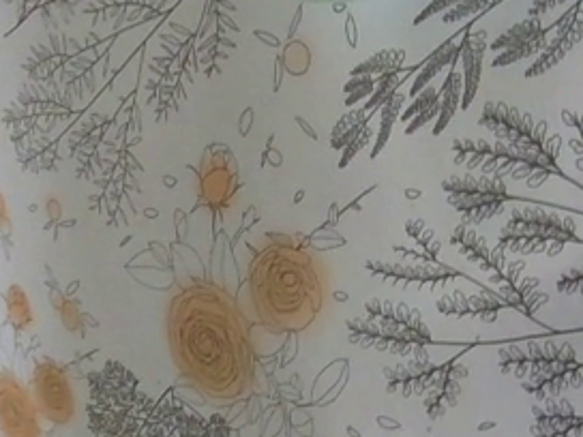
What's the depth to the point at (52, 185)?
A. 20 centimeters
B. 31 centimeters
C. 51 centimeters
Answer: B.
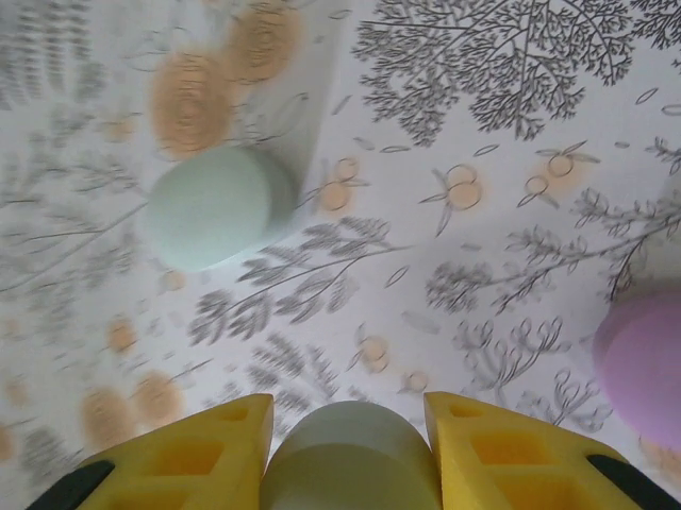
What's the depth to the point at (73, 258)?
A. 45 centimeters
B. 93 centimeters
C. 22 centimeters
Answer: C.
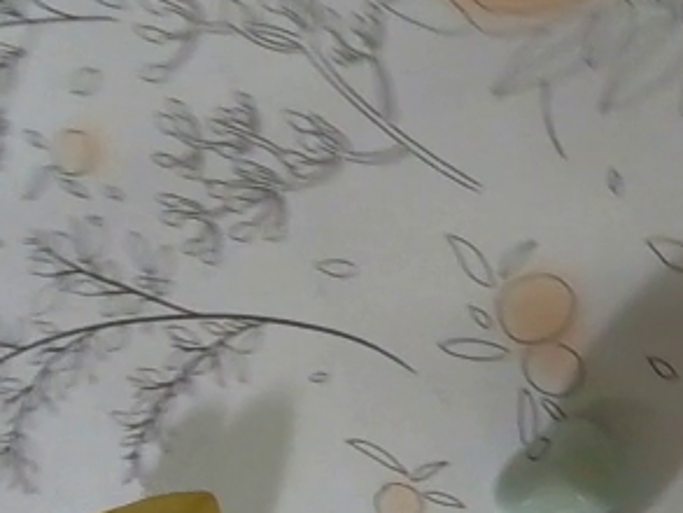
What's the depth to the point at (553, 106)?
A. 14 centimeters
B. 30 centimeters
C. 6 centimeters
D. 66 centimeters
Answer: A.
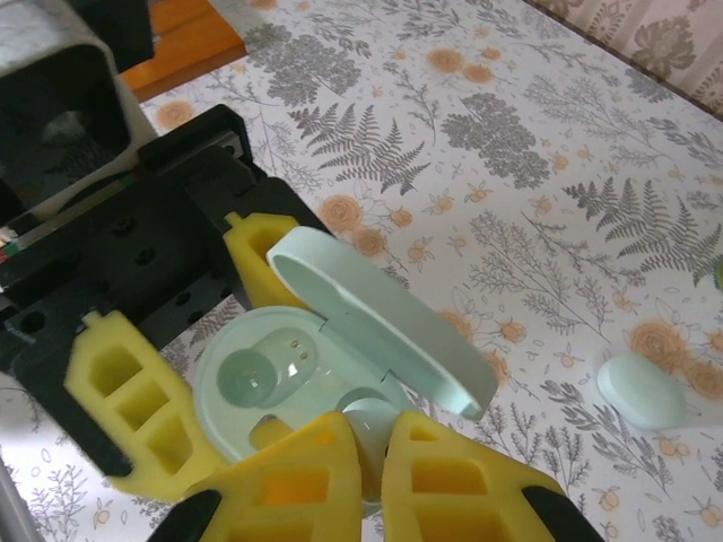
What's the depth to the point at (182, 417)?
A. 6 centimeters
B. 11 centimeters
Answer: B.
